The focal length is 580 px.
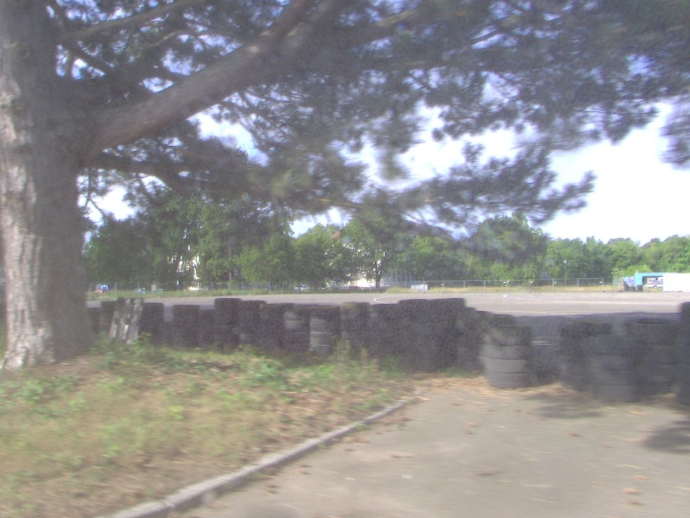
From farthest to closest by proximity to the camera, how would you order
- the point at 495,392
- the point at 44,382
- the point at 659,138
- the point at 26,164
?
the point at 495,392 > the point at 26,164 > the point at 44,382 > the point at 659,138

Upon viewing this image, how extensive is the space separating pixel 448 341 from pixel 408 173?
5468 millimetres

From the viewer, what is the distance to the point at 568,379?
7.93 metres

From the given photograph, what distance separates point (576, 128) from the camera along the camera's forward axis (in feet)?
14.2

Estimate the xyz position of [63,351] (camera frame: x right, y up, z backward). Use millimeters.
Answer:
(-3343, -1058, -6627)

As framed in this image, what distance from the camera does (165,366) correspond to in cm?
702

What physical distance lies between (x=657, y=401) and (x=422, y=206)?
3.83 meters

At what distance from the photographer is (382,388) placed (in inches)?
287

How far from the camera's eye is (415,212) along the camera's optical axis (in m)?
6.26

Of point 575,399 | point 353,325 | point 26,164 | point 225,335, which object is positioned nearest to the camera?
point 26,164

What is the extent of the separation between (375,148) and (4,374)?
15.6 ft

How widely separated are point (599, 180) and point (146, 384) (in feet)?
26.6

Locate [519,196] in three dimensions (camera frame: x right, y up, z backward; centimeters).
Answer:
(286, 97, -999)

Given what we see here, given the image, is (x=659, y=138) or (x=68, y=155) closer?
(x=659, y=138)

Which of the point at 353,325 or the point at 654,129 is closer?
the point at 654,129

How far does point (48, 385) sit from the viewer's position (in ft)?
19.2

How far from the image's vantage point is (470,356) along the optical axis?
934 centimetres

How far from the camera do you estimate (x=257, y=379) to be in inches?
257

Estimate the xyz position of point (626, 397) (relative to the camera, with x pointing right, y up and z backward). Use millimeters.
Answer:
(3283, -1569, -7076)

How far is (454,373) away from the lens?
9137 millimetres

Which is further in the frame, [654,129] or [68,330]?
[68,330]

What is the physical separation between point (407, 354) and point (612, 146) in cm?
458

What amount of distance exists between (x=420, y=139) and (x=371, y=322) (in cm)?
625
